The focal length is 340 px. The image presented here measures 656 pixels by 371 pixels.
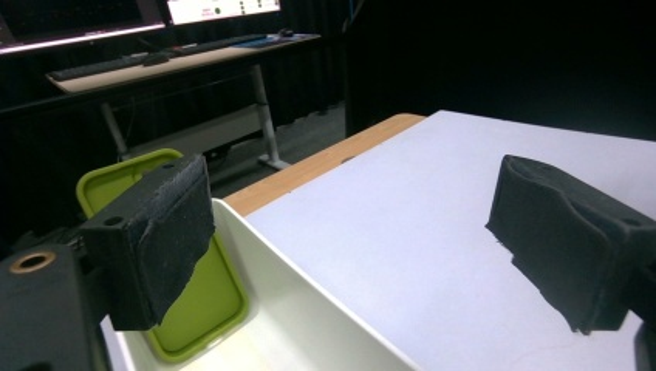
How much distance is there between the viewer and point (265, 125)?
6.314 feet

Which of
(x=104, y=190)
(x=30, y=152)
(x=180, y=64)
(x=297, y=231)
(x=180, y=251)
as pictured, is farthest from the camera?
(x=30, y=152)

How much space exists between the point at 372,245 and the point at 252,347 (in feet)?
0.509

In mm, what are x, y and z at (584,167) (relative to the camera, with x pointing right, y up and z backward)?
(342, 24, -444)

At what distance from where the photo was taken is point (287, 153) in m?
2.182

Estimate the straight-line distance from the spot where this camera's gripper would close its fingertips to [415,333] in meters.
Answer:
0.195

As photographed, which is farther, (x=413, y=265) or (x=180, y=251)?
(x=413, y=265)

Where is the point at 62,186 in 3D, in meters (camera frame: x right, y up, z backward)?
(-1.315, -0.001, -1.652)

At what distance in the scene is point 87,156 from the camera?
168.3cm

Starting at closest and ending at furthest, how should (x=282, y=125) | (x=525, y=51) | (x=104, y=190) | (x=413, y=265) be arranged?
(x=104, y=190) < (x=413, y=265) < (x=525, y=51) < (x=282, y=125)

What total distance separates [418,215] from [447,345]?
16.8cm

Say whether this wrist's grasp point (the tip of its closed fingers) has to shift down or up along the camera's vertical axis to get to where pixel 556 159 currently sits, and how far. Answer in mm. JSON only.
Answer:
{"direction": "up", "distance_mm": 39}

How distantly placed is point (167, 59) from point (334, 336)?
1421 mm

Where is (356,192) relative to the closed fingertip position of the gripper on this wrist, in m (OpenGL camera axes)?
(0.029, -0.007, -0.342)

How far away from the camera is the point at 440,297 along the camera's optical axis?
0.287m

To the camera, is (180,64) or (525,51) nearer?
(525,51)

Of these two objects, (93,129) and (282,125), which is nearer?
(93,129)

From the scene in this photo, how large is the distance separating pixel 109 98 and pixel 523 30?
1.235 meters

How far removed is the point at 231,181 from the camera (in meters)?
1.943

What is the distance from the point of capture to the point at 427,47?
1.323m

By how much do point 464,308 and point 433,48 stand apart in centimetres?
124.5

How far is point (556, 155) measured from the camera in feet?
1.583

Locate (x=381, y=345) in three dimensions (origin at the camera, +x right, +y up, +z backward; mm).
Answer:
(25, -73, -153)

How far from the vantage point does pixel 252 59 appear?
1.228 meters

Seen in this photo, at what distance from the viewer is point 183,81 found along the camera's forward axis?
107.7 centimetres

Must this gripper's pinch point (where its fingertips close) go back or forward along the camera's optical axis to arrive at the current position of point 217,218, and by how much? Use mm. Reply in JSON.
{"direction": "forward", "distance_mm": 174}

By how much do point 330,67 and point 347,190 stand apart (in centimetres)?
242.5
